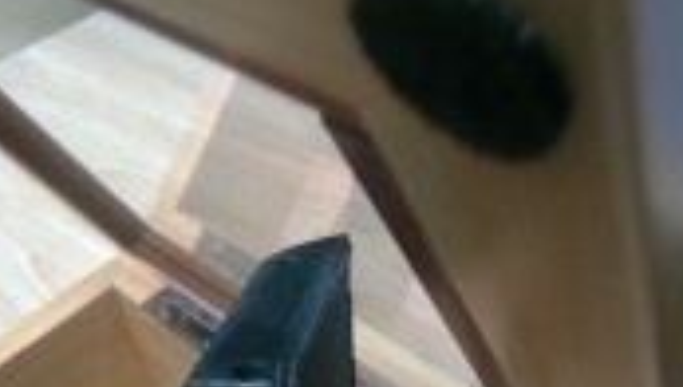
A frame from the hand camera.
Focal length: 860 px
Along the viewing direction, how far away is point (262, 365)? Roughly is fine. Don't use digits. Answer: Seven centimetres
How much farther from the camera is point (25, 270) than point (112, 385)? Roughly is fine. Don't use digits. Answer: Ten centimetres
Figure out whether point (112, 321) or point (17, 171) is nearer the camera. Answer: Point (112, 321)
Distance of point (41, 199) from the lens? Roughly is fine. Don't use digits. Answer: Forty-eight centimetres
